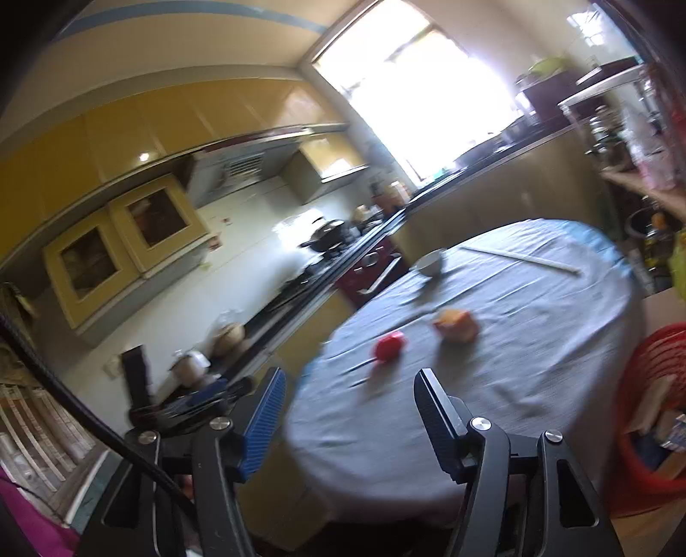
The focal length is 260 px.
[request] Which is nearer in depth, the red wrapper or the carton?
[reply] carton
[request] Give your best guess for how wide the carton is. [millimeters] Digits only.
[reply] 62
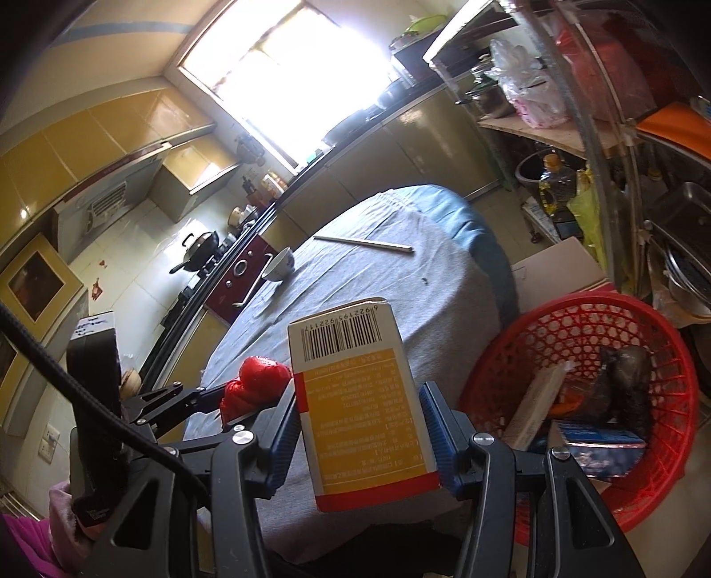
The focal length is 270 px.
[request] Which is nearer in depth, the barcode or the flat pale box?
[reply] barcode
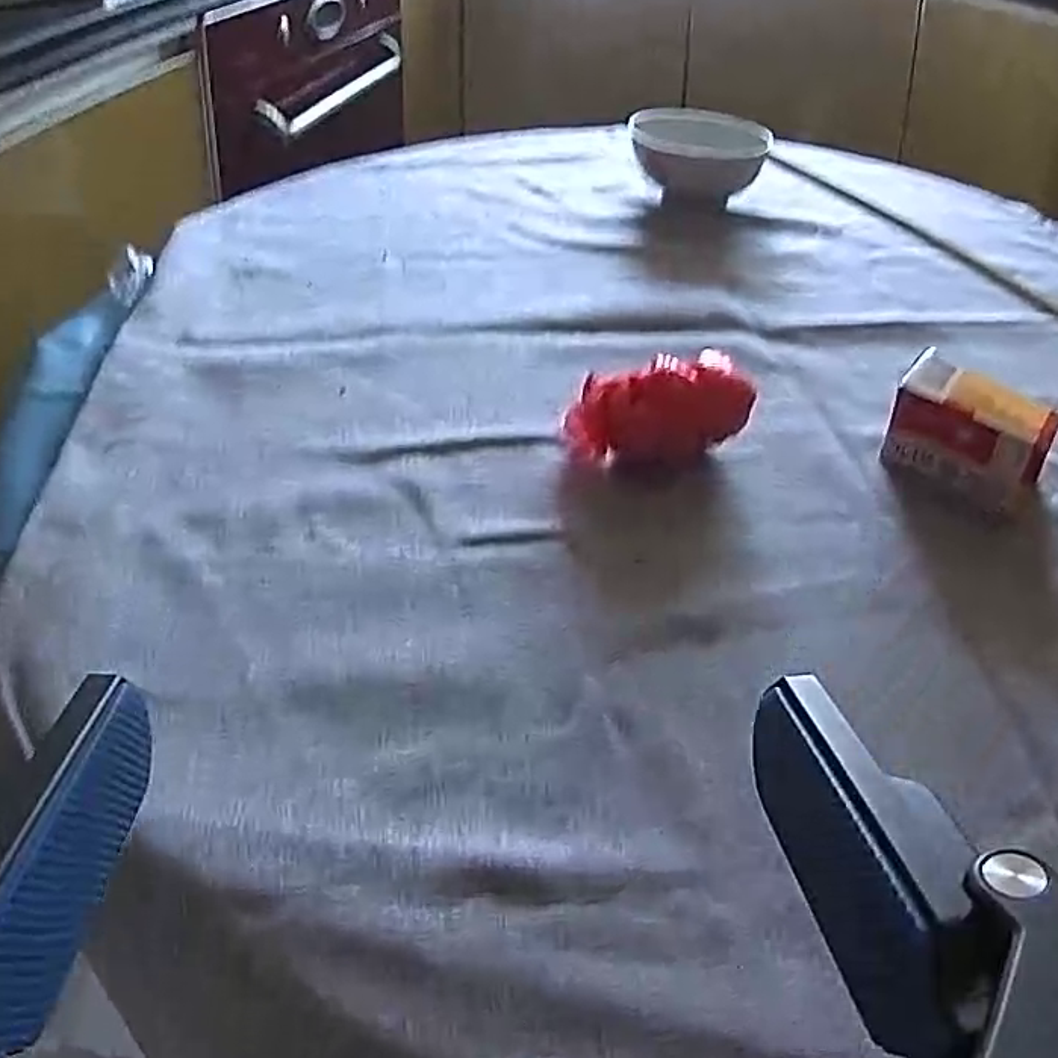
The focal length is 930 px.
[request] Which is nearer in depth, the grey cloth or the long thin stick?
[reply] grey cloth
